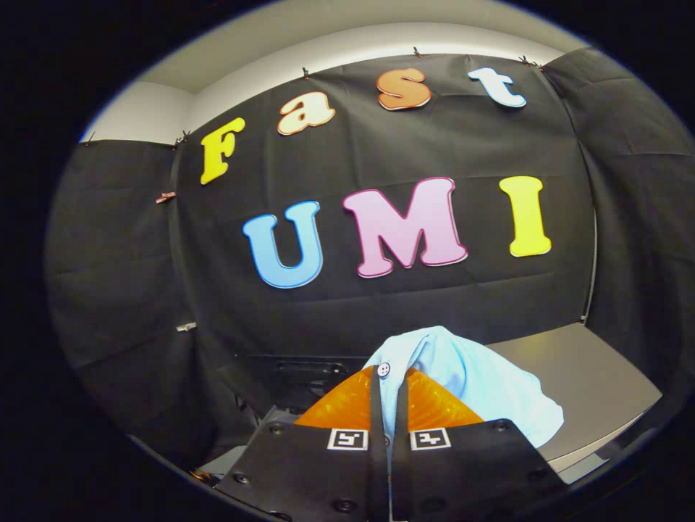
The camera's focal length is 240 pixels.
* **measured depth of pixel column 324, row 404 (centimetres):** 9
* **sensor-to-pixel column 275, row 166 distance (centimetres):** 84
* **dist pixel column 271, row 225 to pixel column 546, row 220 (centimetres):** 100
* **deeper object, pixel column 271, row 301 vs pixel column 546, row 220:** pixel column 271, row 301
